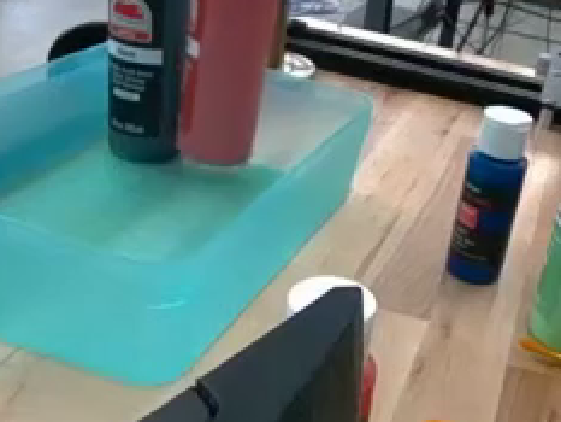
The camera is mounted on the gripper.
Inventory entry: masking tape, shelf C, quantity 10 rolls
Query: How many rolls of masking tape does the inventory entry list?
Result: The entry lists 10 rolls of masking tape.
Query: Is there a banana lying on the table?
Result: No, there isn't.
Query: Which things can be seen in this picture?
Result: Bottles, a translucent bin, a wooden surface and a dark gripper part.
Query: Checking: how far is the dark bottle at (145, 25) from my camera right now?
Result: Somewhere near 50.6 centimeters.
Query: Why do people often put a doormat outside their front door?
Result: People use it to wipe dirt and water off their shoes before going inside.
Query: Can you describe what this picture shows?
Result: A translucent teal bin holding a dark bottle and a pinkish-red bottle sits on a wooden surface, with more bottles nearby and a dark gripper part in the foreground.
